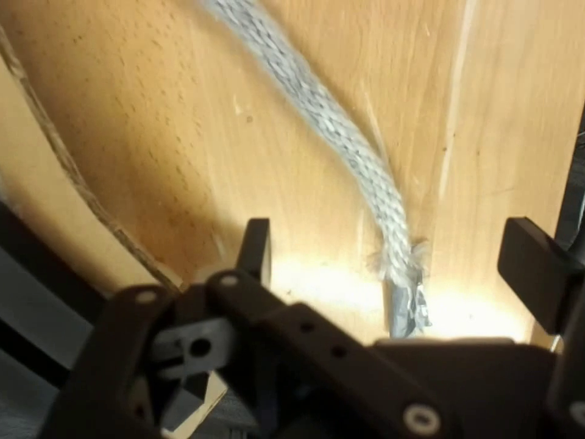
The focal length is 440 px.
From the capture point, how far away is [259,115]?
231mm

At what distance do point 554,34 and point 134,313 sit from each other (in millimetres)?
231

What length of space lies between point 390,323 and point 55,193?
20.3 centimetres

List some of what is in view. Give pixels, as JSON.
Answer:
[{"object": "rope", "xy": [340, 130]}]

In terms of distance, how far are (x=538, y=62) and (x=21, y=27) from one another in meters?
0.252

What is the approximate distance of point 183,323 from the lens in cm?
10.8

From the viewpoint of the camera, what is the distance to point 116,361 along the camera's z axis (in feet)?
0.294

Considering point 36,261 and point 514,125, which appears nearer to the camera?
point 36,261

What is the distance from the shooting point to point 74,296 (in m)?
0.195

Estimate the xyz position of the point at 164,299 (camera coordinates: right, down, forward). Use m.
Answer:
(-0.031, 0.019, 0.109)

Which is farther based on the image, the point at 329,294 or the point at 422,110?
the point at 329,294

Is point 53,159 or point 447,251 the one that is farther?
point 447,251

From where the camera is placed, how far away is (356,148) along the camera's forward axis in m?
0.233

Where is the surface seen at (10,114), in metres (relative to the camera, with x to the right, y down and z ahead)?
(-0.108, -0.040, 0.175)

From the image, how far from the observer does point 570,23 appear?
214mm

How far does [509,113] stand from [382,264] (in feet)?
0.362

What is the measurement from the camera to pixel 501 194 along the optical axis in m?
0.252

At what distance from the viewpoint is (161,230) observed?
25.7cm
